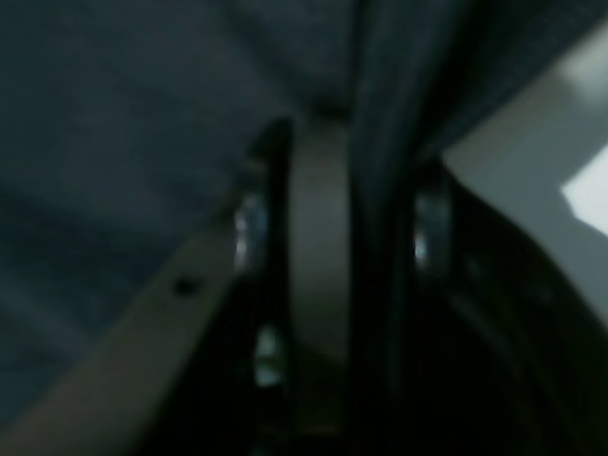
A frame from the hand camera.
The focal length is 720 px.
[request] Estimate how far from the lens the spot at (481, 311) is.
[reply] 3.1 in
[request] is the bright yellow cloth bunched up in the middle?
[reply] The cloth isn't yellow, it's a dark navy or blackish colour.
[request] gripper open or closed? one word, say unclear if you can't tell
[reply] unclear
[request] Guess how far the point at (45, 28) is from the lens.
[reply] 6.4 in
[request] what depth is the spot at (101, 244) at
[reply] 6.6 in
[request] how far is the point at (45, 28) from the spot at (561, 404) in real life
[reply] 5.5 in
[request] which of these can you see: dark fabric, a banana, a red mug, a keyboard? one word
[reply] fabric
